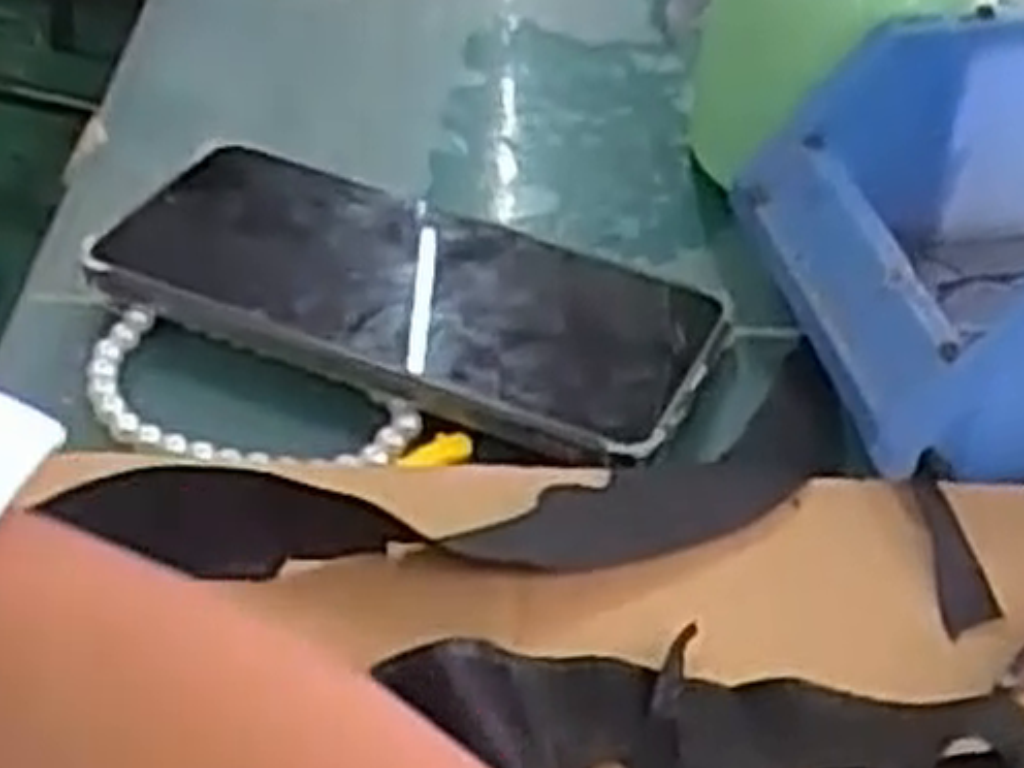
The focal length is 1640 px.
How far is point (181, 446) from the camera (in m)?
0.402
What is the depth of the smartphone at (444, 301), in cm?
43.6
